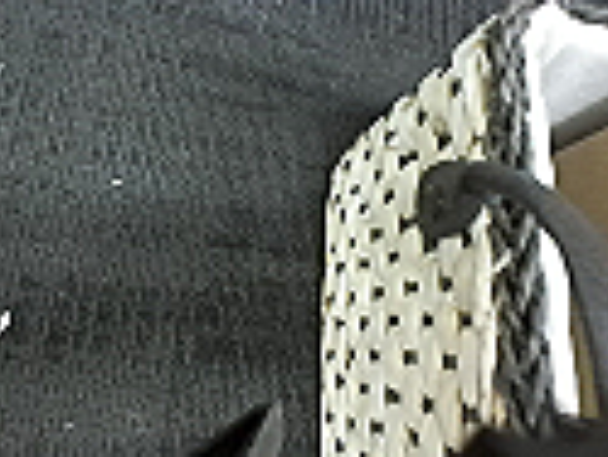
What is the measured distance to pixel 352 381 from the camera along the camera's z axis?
0.231m

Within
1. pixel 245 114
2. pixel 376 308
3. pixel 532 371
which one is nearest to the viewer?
pixel 532 371

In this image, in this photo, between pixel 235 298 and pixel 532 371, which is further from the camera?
pixel 235 298

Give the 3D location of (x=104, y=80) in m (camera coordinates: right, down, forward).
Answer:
(-0.124, -0.092, 0.283)

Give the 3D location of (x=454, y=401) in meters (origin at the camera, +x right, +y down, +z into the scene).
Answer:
(0.055, 0.063, 0.154)

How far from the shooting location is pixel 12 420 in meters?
0.223

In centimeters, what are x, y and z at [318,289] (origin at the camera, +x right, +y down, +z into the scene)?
(1.0, 4.0, 28.8)

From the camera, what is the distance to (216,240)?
277 millimetres

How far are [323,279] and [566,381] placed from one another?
0.583 feet

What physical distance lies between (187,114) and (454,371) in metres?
0.229

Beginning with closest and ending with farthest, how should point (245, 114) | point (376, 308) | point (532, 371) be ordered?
1. point (532, 371)
2. point (376, 308)
3. point (245, 114)

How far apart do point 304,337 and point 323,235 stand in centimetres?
7.0

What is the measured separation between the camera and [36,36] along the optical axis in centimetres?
27.7

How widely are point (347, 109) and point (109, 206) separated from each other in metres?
0.179

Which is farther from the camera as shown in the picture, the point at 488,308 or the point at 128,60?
the point at 128,60

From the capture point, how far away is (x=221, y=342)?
0.858 ft

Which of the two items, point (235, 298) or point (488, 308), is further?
point (235, 298)

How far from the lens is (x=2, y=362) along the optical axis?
0.229 meters

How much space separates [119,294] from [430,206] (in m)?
0.180

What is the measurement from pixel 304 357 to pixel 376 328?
0.076m

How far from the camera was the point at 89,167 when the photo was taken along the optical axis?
10.48 inches

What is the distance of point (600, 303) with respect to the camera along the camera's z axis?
0.088 m

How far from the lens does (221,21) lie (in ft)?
1.043
